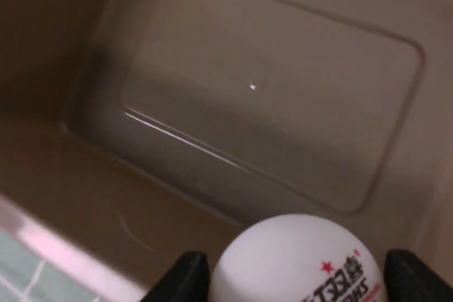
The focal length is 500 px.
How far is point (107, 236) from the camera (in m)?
0.247
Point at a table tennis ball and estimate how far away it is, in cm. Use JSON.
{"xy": [296, 298], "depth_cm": 9.5}
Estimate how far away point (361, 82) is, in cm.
28.6
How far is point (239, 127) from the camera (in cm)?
30.9
